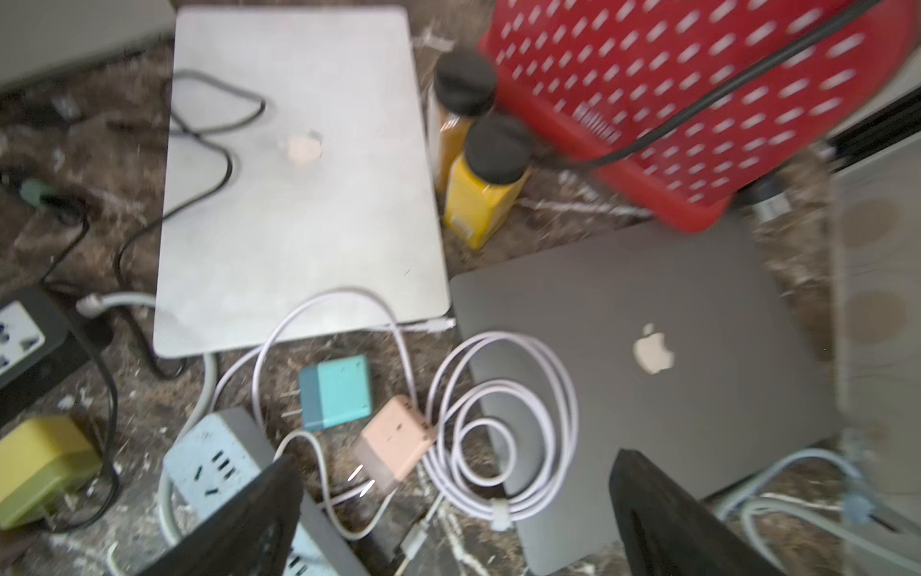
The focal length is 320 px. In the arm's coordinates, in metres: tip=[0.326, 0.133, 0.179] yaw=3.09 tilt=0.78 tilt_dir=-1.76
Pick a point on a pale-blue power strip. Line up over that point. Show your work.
Pale-blue power strip: pixel (214, 458)
Going straight down, the gripper lands at: (433, 427)
Offset right in the image: about -0.136 m
Offset up in the image: about -0.015 m
Image right, in the arm's axes = (cos(yaw), sin(yaw)) = (cos(3.09), sin(3.09)) = (-0.999, 0.052)
Image up, in the arm's axes = (-sin(yaw), cos(yaw)) = (-0.052, -0.999)
Move = offset right * image right + offset up * image up = -0.136 * (-0.999, 0.052) + (-0.015) * (-0.052, -0.999) = (0.137, 0.008) m
New position = tip + move = (0.326, 0.133) + (0.137, 0.008) = (0.463, 0.141) m
Distance to move = sqrt(0.137^2 + 0.008^2) = 0.137 m
Lined up already (within 0.02 m)? 0.137 >= 0.02, so no
